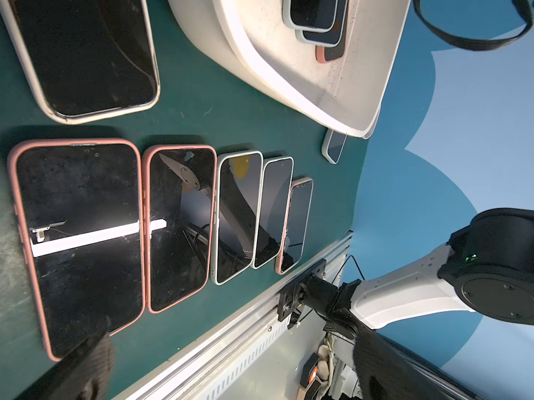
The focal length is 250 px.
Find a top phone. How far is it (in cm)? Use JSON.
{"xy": [71, 1], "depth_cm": 13.5}
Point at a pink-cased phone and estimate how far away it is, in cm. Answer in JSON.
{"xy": [41, 142], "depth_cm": 14.1}
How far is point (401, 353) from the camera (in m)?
0.744
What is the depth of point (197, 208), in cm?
24.4
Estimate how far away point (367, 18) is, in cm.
36.3
